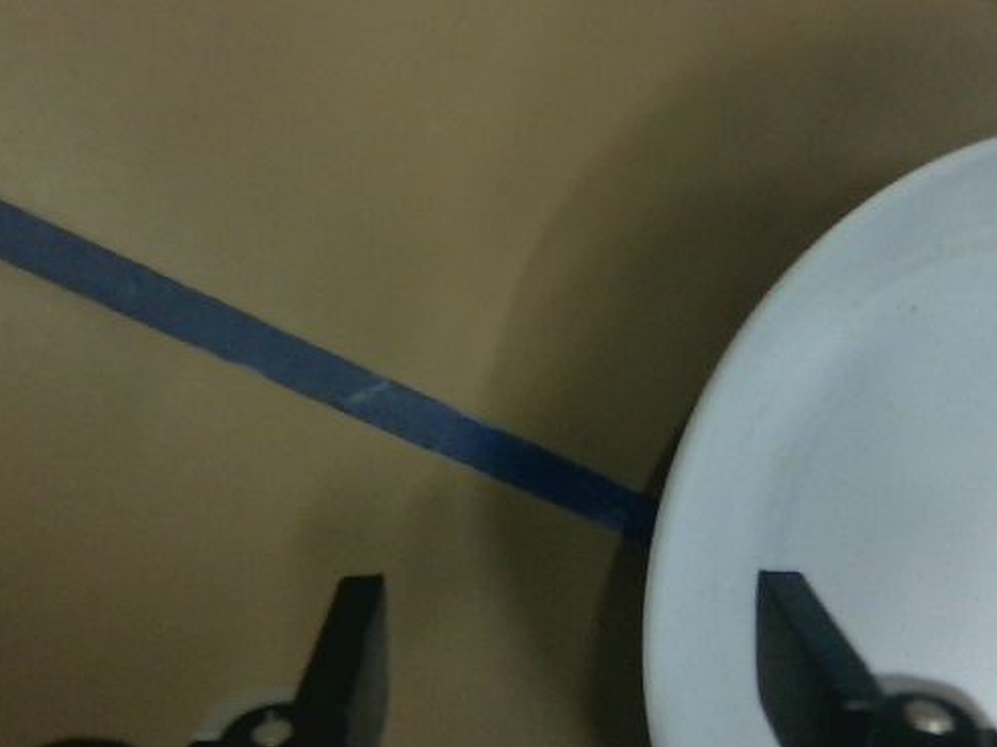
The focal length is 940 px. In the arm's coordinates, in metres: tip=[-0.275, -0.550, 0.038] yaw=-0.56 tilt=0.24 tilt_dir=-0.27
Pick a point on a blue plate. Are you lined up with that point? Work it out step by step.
Blue plate: at (941, 463)
Where the gripper would land: (509, 541)
Gap right in the picture ~ 0.105 m
Gap up in the picture ~ 0.010 m
Picture right, in the arm's axes = (cos(yaw), sin(yaw)) = (cos(-0.56), sin(-0.56)) = (0.847, -0.531)
Picture up, in the arm's axes = (-sin(yaw), cos(yaw)) = (0.531, 0.847)
Move = gap right * picture right + gap up * picture up = 0.105 * (0.847, -0.531) + 0.010 * (0.531, 0.847) = (0.094, -0.047) m
New position = tip + move = (-0.275, -0.550) + (0.094, -0.047) = (-0.181, -0.597) m
Length of the move = sqrt(0.094**2 + (-0.047)**2) = 0.105 m
Lined up (within 0.02 m)? 0.105 >= 0.02, so no
